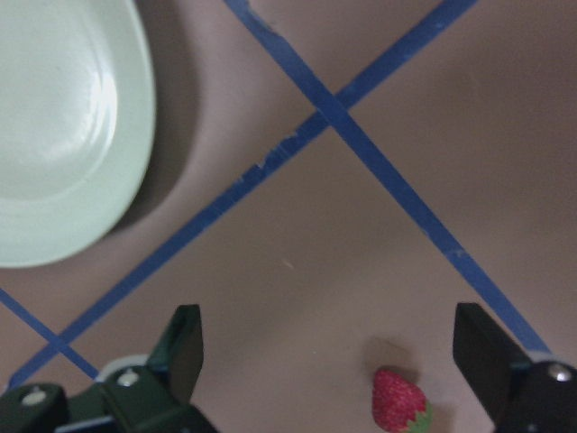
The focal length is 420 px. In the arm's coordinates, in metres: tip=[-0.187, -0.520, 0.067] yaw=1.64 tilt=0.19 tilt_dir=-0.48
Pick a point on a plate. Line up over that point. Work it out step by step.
Plate: at (77, 87)
Where the gripper would land: (333, 239)
Gap right in the picture: about -0.126 m
Gap up in the picture: about 0.080 m
Picture right, in the arm's axes = (cos(yaw), sin(yaw)) = (cos(1.64), sin(1.64)) = (-0.069, 0.998)
Picture up, in the arm's axes = (-sin(yaw), cos(yaw)) = (-0.998, -0.069)
Move = gap right * picture right + gap up * picture up = -0.126 * (-0.069, 0.998) + 0.080 * (-0.998, -0.069) = (-0.071, -0.131) m
Goal = tip + move = (-0.187, -0.520) + (-0.071, -0.131) = (-0.258, -0.651) m
Length of the move = sqrt((-0.071)^2 + (-0.131)^2) = 0.149 m
Lined up before the move (within 0.02 m)? 0.149 >= 0.02, so no
